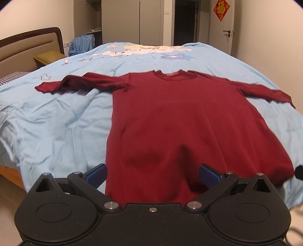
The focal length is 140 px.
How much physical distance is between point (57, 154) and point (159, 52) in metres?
1.159

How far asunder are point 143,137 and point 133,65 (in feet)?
1.790

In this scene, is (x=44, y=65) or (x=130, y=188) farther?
(x=44, y=65)

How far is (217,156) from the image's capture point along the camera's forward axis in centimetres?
20.6

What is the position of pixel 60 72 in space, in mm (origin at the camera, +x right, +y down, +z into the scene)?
(-533, -334, 641)

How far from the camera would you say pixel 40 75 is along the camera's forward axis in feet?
1.778

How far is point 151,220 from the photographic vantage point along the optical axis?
2.08 inches

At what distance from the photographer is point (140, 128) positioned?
0.834 ft

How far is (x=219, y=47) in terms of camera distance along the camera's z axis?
2.094 metres

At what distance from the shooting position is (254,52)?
1.554 meters

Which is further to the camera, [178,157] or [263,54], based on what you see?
[263,54]

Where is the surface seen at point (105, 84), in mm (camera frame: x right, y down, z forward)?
(-137, -131, 376)

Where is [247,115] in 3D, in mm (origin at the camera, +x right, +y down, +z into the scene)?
(242, -38, 301)

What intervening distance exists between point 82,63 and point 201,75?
2.470 feet

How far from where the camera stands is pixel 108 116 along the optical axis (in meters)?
0.290

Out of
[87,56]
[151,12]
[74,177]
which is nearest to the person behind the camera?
[74,177]

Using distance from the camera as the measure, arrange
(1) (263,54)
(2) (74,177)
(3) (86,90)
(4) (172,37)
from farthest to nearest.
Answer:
(4) (172,37), (1) (263,54), (3) (86,90), (2) (74,177)

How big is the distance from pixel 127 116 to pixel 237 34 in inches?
113.64

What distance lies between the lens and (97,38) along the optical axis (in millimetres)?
2477

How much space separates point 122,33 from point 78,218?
313.8 centimetres

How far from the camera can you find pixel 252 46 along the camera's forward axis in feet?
5.133

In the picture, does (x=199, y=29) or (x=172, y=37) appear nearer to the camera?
(x=172, y=37)

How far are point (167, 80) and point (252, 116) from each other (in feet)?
0.979
